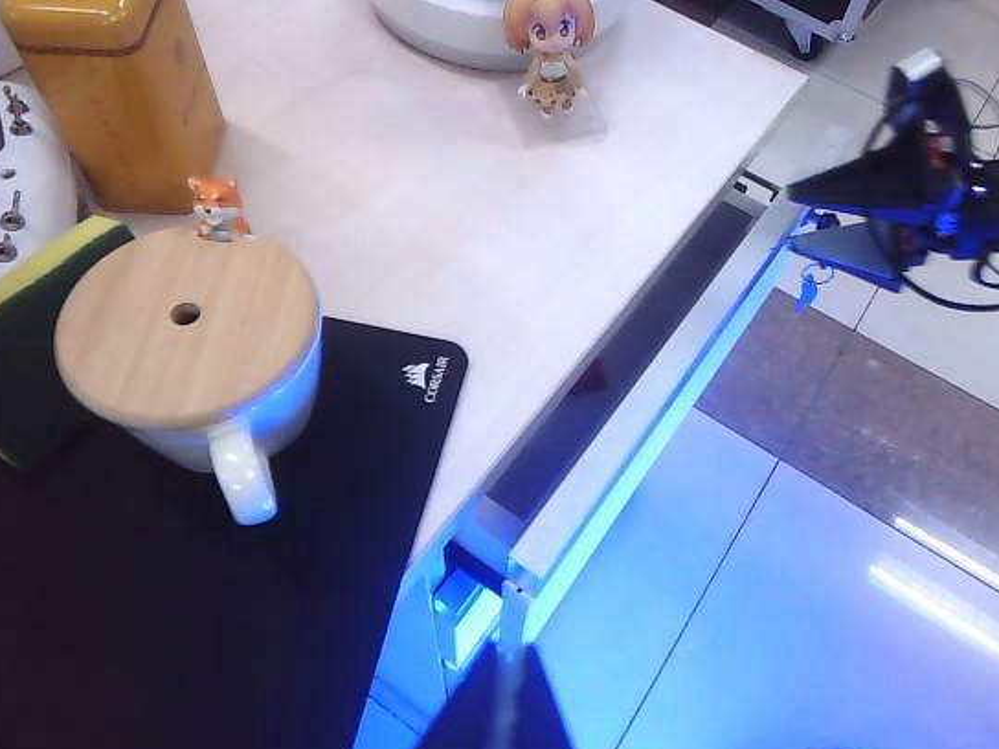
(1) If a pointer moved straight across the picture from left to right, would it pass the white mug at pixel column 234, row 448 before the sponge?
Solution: no
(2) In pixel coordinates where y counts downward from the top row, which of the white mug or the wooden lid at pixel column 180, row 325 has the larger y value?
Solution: the white mug
